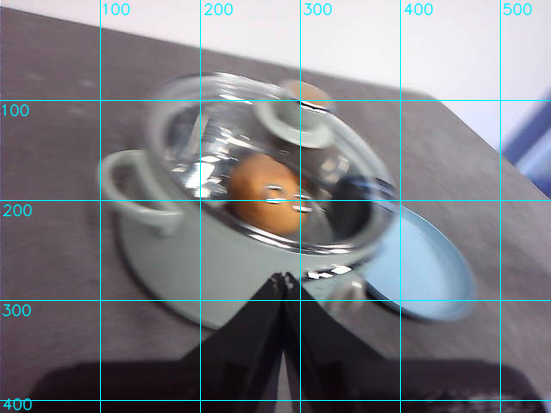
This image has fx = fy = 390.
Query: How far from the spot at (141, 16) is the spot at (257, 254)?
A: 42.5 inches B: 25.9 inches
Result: B
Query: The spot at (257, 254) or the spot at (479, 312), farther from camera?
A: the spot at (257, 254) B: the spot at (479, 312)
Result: B
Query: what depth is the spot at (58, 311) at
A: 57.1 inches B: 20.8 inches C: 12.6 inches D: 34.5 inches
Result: C
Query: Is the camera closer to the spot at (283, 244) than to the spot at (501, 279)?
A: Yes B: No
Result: A
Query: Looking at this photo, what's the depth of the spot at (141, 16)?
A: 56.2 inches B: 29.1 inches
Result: B
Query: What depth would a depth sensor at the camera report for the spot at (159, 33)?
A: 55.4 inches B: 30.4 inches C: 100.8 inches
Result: B
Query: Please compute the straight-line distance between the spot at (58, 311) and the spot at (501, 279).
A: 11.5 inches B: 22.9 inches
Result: B
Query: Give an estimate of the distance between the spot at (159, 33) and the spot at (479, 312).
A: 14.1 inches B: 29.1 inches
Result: B
